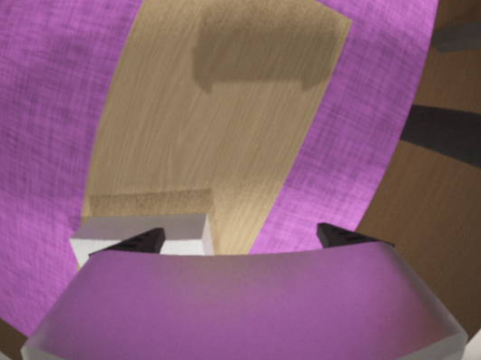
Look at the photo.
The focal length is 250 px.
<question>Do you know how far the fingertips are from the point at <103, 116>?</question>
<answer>Approx. 20.2 cm.</answer>
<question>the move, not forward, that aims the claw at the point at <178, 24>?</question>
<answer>Left: 6.0 cm and up: 14.2 cm.</answer>
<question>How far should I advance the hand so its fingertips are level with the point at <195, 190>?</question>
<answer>Approx. 13.2 cm.</answer>
